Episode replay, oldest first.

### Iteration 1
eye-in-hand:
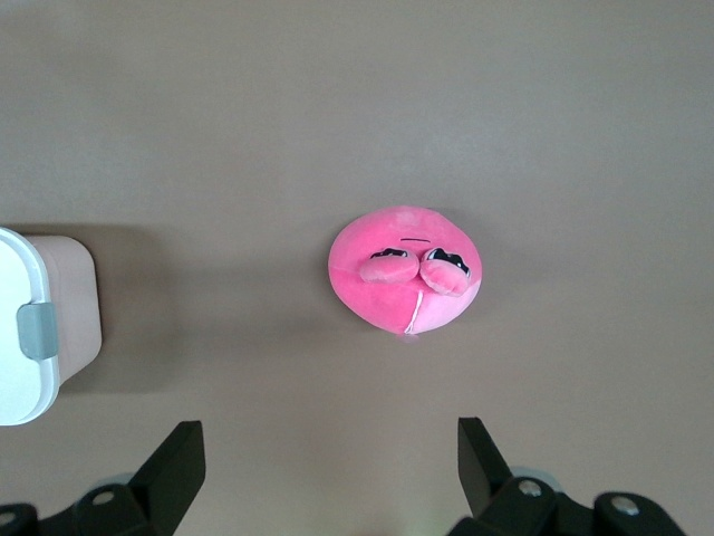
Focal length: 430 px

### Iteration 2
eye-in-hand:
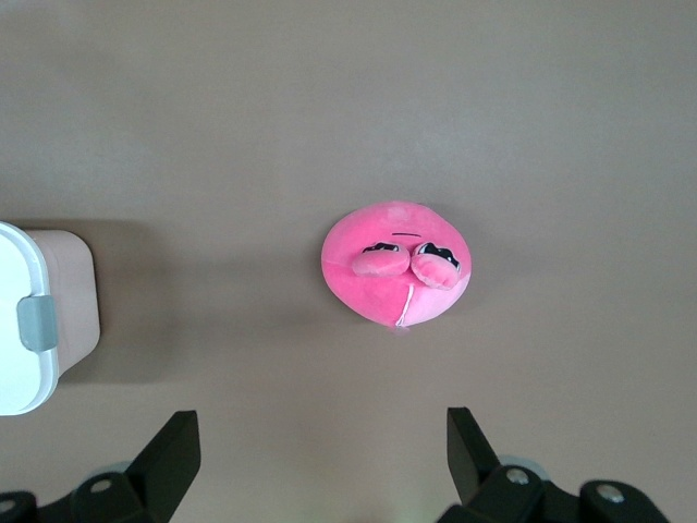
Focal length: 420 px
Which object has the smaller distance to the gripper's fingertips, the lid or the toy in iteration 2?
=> The toy.
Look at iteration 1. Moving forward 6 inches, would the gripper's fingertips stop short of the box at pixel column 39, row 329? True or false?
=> True.
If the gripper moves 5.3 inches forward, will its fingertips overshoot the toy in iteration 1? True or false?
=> False.
